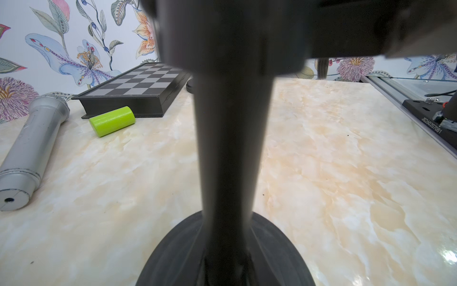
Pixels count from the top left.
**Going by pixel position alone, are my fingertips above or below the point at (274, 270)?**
Above.

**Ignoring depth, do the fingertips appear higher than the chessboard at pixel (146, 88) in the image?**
No.

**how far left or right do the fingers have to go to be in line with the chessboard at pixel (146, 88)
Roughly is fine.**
Left: 16 cm.

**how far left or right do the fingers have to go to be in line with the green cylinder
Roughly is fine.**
Left: 18 cm.

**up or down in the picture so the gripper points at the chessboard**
Up.

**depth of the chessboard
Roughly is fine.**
33 cm.

